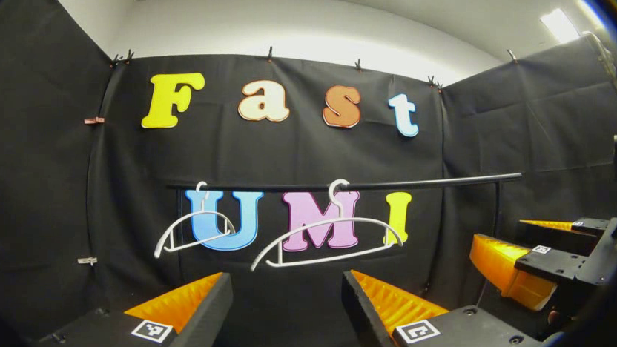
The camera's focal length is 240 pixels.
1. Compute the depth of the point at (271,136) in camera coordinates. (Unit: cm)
About 92.9 centimetres.
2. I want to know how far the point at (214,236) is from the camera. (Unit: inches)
About 33.8 inches.
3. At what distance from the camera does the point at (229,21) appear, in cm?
Around 113.9 centimetres.
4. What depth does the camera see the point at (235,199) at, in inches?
The camera is 34.9 inches from the point at (235,199).
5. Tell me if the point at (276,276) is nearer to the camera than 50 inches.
yes
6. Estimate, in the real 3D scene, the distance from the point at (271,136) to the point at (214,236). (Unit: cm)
About 50.8 centimetres apart.
